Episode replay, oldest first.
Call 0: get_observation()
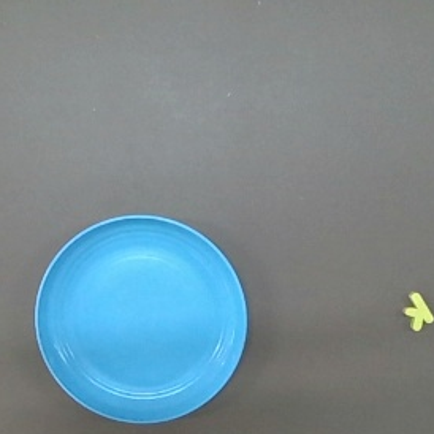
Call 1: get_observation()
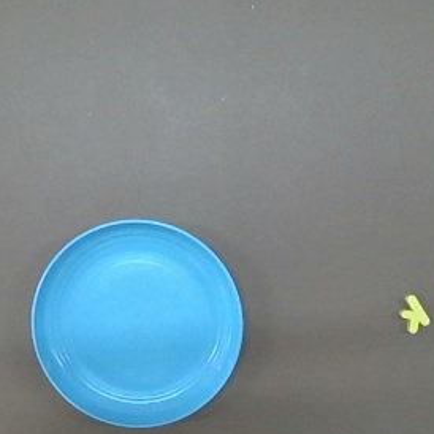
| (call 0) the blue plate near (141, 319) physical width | 198 mm |
